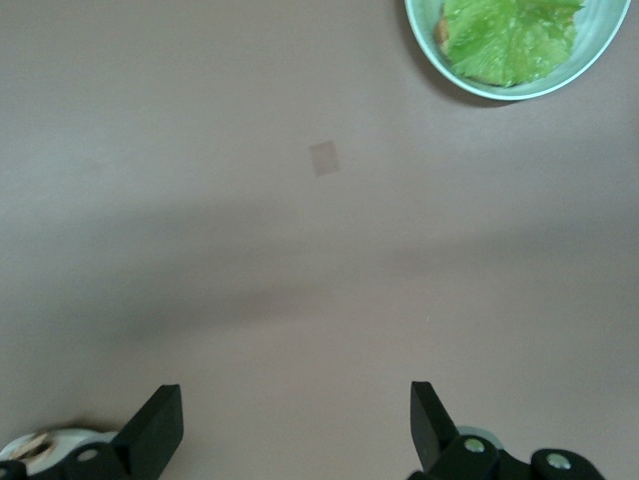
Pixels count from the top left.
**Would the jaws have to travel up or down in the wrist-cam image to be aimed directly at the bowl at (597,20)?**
Up

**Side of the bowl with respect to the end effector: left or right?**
Right

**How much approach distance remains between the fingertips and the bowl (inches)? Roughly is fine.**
About 8 inches

